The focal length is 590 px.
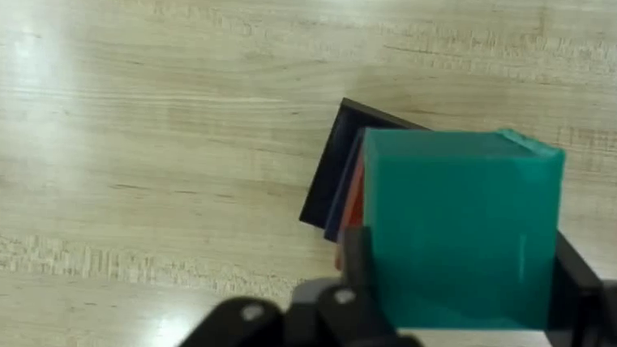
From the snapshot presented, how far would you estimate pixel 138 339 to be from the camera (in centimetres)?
41.5

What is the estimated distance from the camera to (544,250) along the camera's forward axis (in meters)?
0.142

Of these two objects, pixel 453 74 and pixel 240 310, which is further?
pixel 453 74

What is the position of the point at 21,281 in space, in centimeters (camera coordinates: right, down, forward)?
(-19.5, 7.4, 41.5)

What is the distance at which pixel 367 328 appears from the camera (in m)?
0.110

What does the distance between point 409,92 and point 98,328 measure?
0.265 meters

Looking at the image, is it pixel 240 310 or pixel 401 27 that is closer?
pixel 240 310

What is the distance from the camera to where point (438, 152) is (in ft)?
0.491

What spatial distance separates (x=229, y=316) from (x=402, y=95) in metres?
0.276

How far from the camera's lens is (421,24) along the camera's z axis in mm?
362

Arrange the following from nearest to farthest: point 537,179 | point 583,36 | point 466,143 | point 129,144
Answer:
point 537,179 → point 466,143 → point 583,36 → point 129,144

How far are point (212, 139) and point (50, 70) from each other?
0.109 m

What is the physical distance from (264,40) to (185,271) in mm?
160

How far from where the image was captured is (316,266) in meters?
0.393

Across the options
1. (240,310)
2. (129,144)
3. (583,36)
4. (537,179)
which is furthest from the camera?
(129,144)

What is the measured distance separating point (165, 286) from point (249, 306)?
12.09 inches

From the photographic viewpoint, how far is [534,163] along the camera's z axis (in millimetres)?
138

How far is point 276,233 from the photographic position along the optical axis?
1.287 ft

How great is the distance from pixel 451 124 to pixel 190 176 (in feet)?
0.559

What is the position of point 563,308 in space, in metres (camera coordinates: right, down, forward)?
(0.060, 0.032, 0.136)

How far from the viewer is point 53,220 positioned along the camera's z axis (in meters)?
0.405

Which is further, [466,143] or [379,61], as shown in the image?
[379,61]

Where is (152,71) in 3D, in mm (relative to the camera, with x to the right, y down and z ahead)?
(-97, -63, 382)
